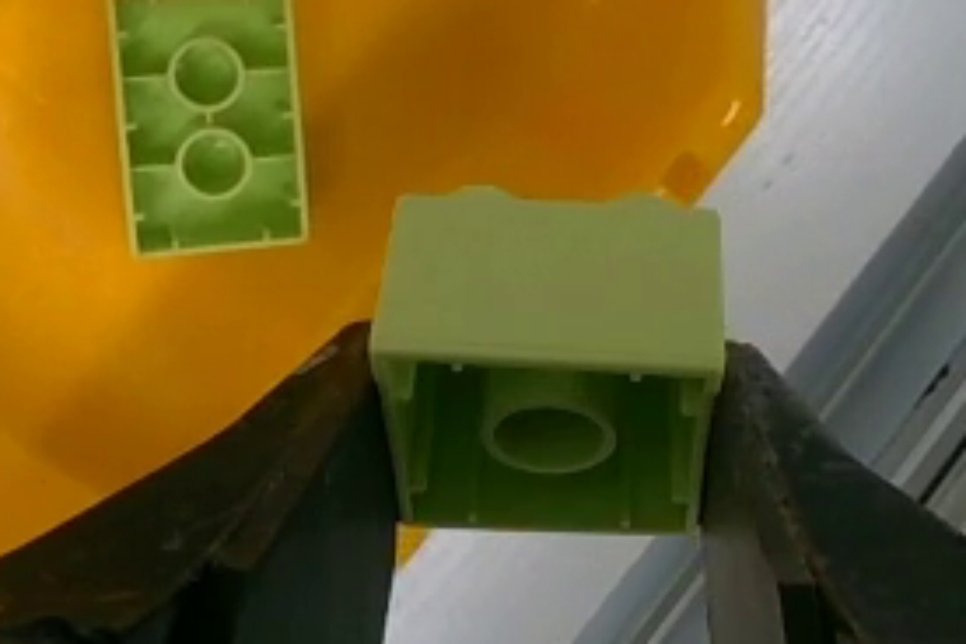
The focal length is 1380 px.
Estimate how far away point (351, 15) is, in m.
0.272
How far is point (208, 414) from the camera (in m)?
0.273
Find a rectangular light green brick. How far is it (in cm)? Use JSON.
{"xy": [204, 57], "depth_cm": 24.7}
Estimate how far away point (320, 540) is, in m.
0.103
